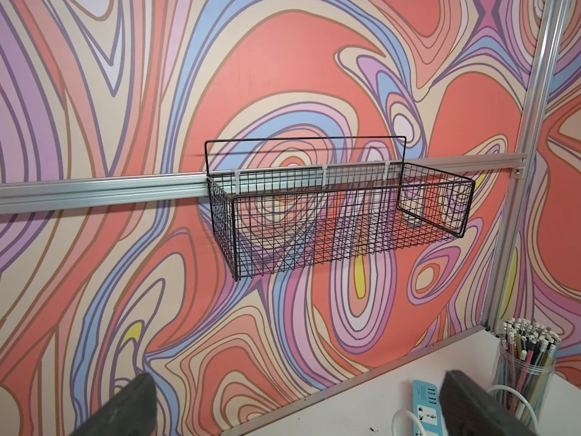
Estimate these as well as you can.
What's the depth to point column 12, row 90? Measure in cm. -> Close to 34.8 cm.
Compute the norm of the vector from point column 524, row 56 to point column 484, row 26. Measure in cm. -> Straight line: 15.0 cm.
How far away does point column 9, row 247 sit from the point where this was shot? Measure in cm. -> I'd say 37.8 cm.
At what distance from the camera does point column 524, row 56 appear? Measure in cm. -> The depth is 67.4 cm.
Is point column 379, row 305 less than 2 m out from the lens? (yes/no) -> yes
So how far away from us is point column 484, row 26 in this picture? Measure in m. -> It's roughly 0.616 m from the lens.
